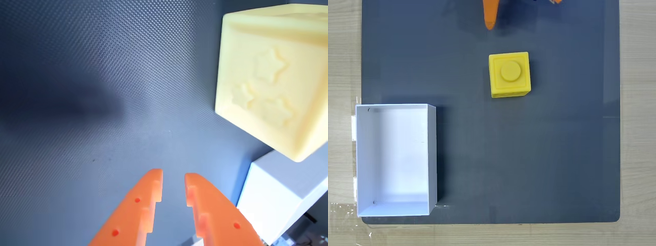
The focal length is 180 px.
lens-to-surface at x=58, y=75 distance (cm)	12.1
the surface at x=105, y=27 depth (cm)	12.1
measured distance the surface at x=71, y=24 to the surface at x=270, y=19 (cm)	13.6
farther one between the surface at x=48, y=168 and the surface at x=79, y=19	surface at x=48, y=168
